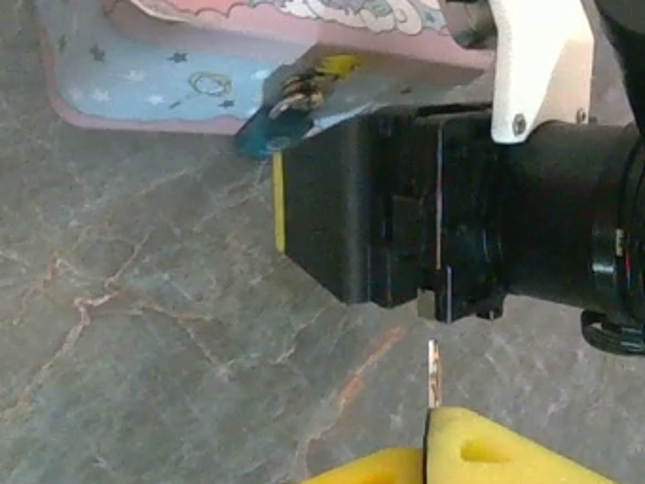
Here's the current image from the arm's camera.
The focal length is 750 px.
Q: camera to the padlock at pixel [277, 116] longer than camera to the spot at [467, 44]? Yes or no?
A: Yes
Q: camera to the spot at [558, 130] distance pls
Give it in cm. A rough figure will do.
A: 22 cm
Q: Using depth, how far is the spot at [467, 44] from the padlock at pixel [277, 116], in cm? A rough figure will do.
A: 9 cm
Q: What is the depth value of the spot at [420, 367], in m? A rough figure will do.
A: 0.33 m
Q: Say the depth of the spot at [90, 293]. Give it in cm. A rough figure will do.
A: 26 cm
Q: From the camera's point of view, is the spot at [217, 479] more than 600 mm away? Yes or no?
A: No
